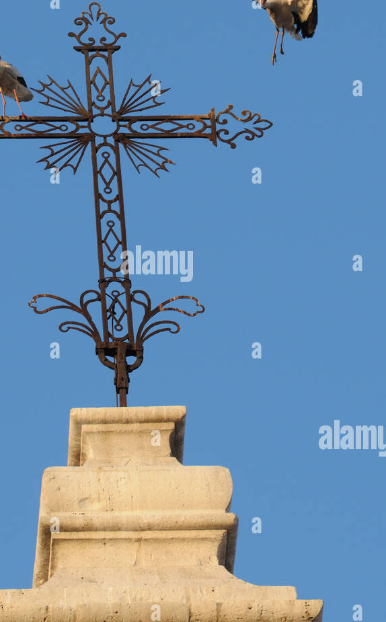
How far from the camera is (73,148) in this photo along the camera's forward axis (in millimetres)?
9353

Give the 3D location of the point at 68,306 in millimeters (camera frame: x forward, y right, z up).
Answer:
(8737, -668, 22)

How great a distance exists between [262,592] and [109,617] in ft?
2.19

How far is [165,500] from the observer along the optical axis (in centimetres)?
759

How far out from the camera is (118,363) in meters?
8.51

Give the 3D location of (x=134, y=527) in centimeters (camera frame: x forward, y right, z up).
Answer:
(749, -27, -99)

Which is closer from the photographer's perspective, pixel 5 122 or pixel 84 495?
pixel 84 495

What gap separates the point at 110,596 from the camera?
273 inches

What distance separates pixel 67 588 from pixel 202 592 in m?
0.58

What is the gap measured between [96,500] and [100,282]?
1.62 metres

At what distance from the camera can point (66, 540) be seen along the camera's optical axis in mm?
7456

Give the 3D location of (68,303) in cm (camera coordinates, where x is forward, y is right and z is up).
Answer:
(875, -67, 4)

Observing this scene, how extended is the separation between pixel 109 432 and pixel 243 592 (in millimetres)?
1333

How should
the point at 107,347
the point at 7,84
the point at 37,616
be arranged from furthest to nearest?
1. the point at 7,84
2. the point at 107,347
3. the point at 37,616

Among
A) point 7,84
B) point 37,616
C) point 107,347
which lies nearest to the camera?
point 37,616

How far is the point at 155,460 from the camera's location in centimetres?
789

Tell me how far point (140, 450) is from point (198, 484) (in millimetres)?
481

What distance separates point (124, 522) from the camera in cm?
749

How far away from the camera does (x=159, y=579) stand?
718cm

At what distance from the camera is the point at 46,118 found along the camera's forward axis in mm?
9418

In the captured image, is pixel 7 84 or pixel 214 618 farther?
pixel 7 84

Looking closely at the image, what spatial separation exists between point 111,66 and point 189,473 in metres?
3.05

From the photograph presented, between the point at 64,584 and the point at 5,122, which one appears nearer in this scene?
the point at 64,584
